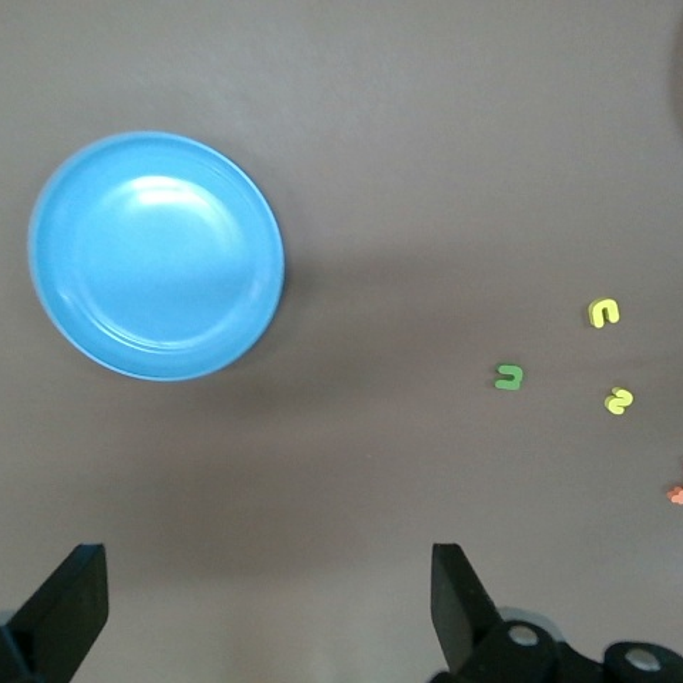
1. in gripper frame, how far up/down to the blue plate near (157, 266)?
10.3 cm up
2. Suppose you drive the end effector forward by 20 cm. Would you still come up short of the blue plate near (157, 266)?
yes
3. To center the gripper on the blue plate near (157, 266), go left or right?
left
